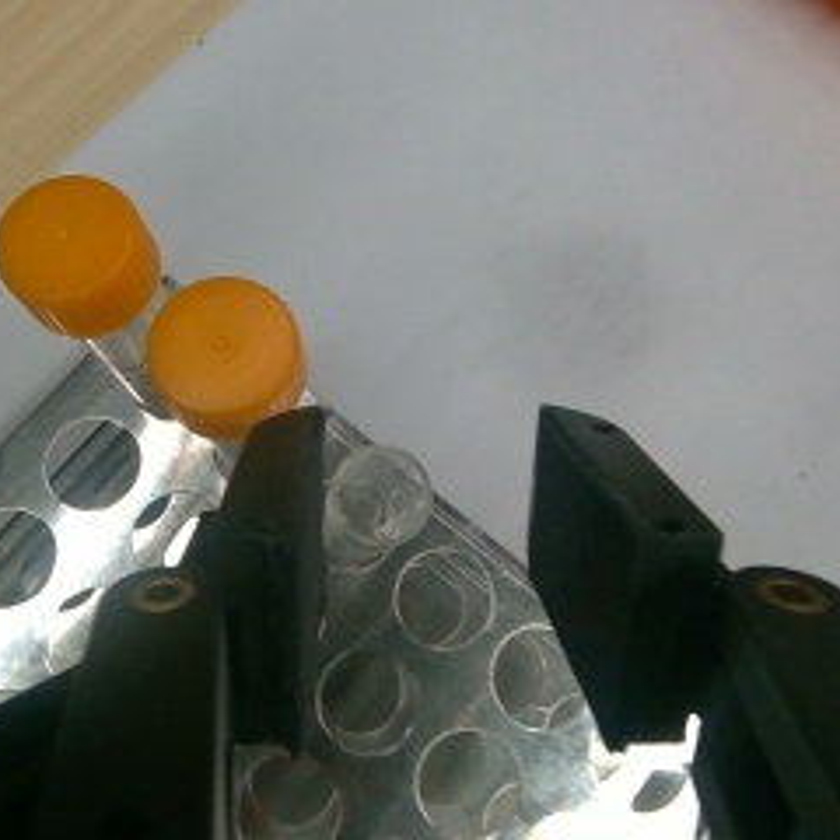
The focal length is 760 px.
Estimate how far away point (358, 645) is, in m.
0.144
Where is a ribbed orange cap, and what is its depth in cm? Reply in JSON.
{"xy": [75, 243], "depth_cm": 10.3}
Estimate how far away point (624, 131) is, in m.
0.261
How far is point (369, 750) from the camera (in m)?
0.139
